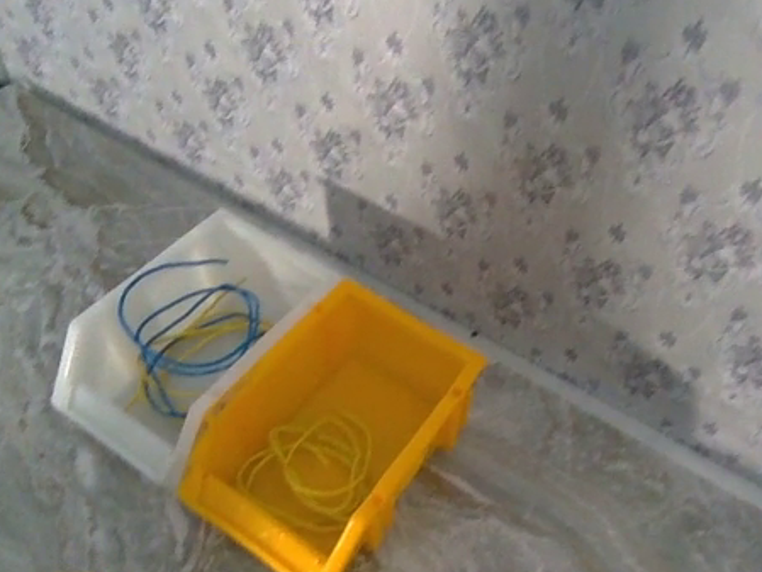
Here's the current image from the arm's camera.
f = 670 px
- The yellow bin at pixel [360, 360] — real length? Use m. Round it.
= 0.18
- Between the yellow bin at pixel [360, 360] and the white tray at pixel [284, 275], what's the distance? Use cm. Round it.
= 9
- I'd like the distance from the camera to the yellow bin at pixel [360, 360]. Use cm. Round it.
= 52
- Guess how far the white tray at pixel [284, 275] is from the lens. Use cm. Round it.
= 50
